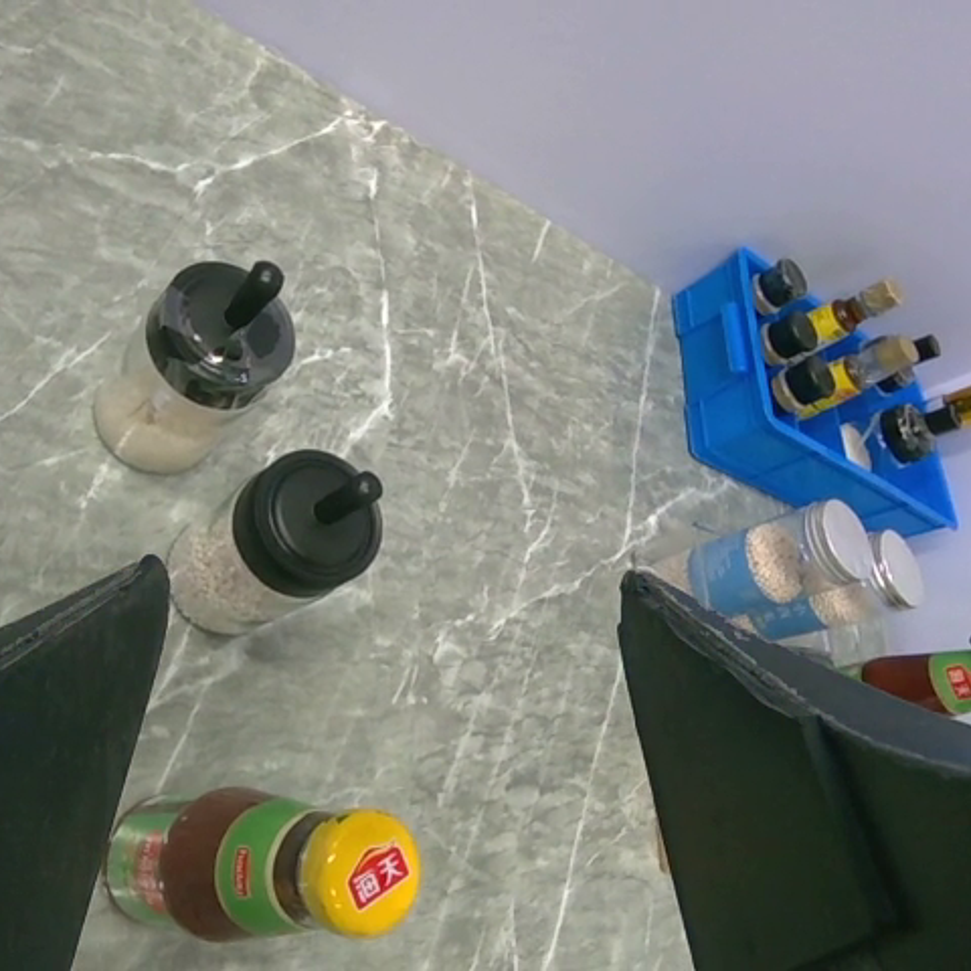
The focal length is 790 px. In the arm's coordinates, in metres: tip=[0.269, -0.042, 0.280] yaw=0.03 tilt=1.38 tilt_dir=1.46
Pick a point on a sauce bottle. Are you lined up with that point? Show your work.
Sauce bottle: pixel (229, 864)
Where the gripper would land if lowered vertically: (53, 746)
Error right in the image ~ 0.033 m
Error up in the image ~ -0.047 m
Image right, in the arm's axes = (cos(yaw), sin(yaw)) = (cos(0.03), sin(0.03)) = (1.000, 0.030)
Image up, in the arm's axes = (-sin(yaw), cos(yaw)) = (-0.030, 1.000)
Move = error right * image right + error up * image up = 0.033 * (1.000, 0.030) + (-0.047) * (-0.030, 1.000) = (0.034, -0.046) m
Target = tip + move = (0.269, -0.042) + (0.034, -0.046) = (0.303, -0.088) m
Distance to move = sqrt(0.034**2 + (-0.046)**2) = 0.057 m
Lined up (within 0.02 m)? 0.057 >= 0.02, so no
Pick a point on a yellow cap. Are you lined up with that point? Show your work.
Yellow cap: pixel (359, 858)
Where the gripper would land if lowered vertically: (53, 746)
Error right in the image ~ 0.046 m
Error up in the image ~ -0.045 m
Image right, in the arm's axes = (cos(yaw), sin(yaw)) = (cos(0.03), sin(0.03)) = (1.000, 0.030)
Image up, in the arm's axes = (-sin(yaw), cos(yaw)) = (-0.030, 1.000)
Move = error right * image right + error up * image up = 0.046 * (1.000, 0.030) + (-0.045) * (-0.030, 1.000) = (0.047, -0.044) m
Target = tip + move = (0.269, -0.042) + (0.047, -0.044) = (0.316, -0.086) m
Distance to move = sqrt(0.047**2 + (-0.044)**2) = 0.064 m
Lined up (within 0.02 m)? 0.064 >= 0.02, so no
